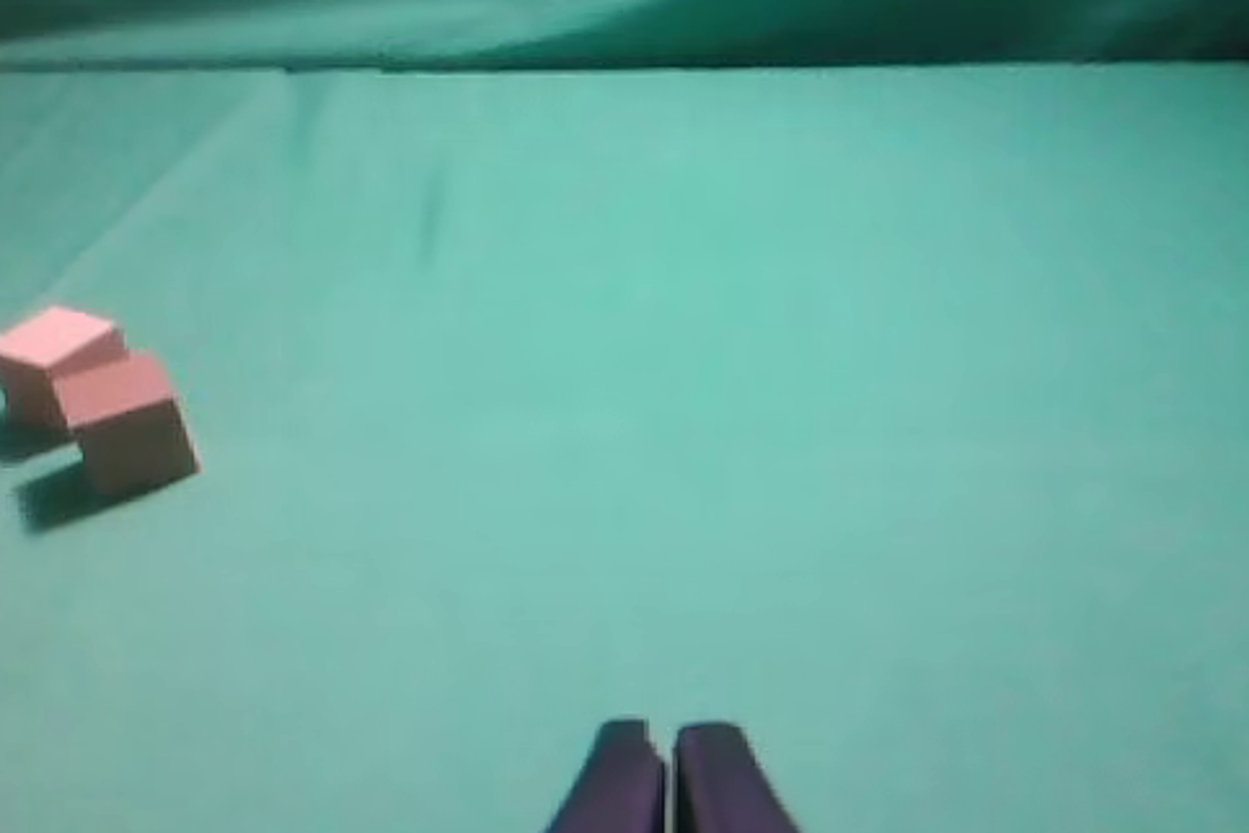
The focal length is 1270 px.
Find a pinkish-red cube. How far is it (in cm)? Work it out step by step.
Position in the image: (122, 407)
Endpoints: (106, 365), (149, 487)
Size in the image = sqrt((149 - 106)^2 + (487 - 365)^2) = 129 px
Actual size: about 3.9 cm
Distance from the camera = focal length * actual size / size in the image = 1270 * 3.9 / 129 = 38.4 cm
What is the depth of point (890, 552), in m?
0.333
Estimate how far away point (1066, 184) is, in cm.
50.9
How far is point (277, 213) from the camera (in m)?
0.527
